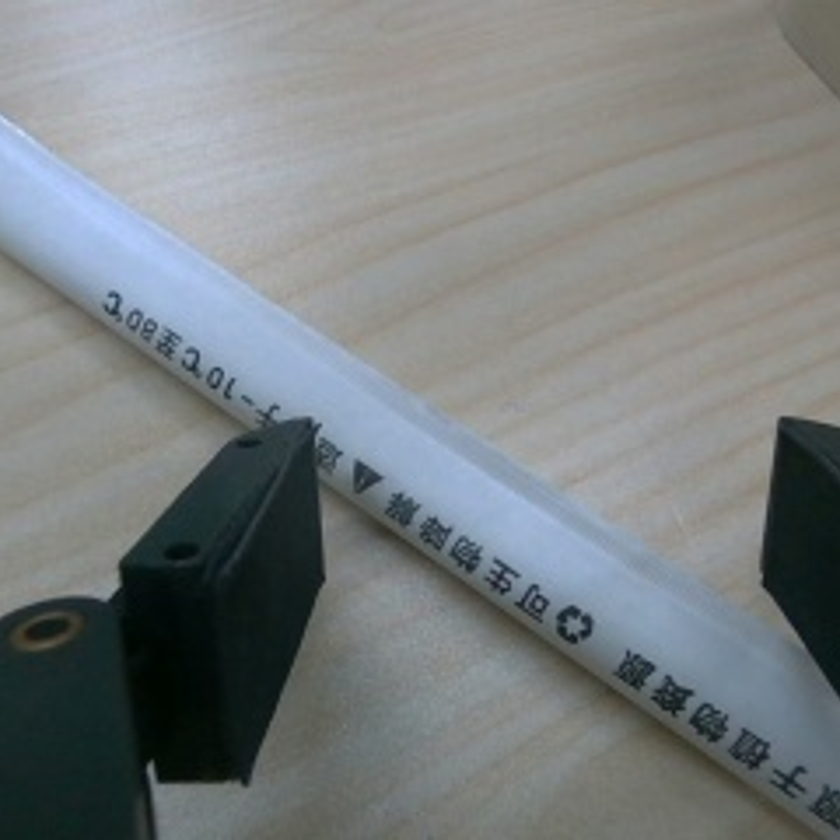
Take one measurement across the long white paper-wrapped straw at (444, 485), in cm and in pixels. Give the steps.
Actual span ≈ 2.0 cm
Opposite edges: (406, 542), (477, 437)
Apparent span = sqrt((477 - 406)^2 + (542 - 437)^2) = 127 px
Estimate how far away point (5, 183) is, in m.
0.13
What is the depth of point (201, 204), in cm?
14.8
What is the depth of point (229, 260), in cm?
14.2
